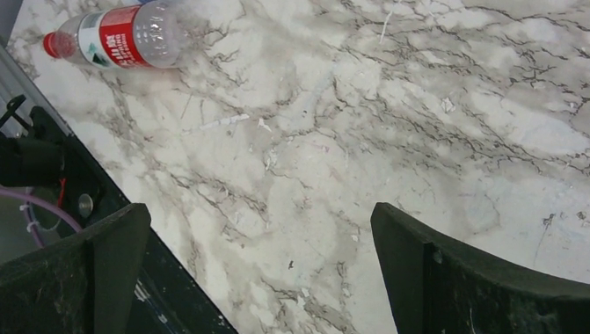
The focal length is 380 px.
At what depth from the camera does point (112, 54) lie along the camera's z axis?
378mm

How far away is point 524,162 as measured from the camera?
0.259 meters

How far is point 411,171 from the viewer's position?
11.52 inches

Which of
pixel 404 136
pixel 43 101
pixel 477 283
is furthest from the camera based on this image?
pixel 43 101

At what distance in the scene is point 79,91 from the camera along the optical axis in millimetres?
490

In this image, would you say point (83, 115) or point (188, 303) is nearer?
point (188, 303)

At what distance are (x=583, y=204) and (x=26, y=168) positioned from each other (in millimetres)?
538

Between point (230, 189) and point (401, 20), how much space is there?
0.212m

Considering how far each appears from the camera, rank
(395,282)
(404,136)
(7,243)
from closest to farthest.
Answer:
(395,282)
(404,136)
(7,243)

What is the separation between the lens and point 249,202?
0.361m

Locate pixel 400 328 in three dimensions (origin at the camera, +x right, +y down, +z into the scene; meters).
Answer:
(0.033, 0.051, 0.121)

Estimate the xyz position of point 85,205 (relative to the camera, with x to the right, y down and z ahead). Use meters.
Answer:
(-0.264, 0.048, 0.465)

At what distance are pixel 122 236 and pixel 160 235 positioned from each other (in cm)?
31.3

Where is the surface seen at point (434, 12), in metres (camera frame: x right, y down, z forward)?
(0.103, -0.115, 0.286)

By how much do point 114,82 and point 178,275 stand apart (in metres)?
0.247

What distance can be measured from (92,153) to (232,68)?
23.7 centimetres

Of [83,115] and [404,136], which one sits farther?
[83,115]

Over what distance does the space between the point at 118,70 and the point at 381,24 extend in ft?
1.055

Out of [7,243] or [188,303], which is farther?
[7,243]

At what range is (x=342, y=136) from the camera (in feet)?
1.045

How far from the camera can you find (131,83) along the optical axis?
17.38 inches

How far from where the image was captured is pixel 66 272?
0.289ft

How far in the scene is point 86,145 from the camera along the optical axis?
1.575 ft
